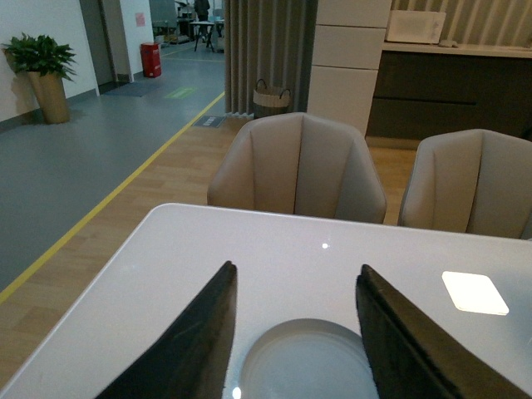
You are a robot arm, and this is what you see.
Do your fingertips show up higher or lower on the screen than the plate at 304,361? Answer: higher
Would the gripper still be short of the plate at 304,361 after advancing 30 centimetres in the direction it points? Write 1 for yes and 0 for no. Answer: 0
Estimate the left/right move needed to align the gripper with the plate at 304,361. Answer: 4.5 centimetres to the right
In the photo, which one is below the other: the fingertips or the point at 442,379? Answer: the point at 442,379
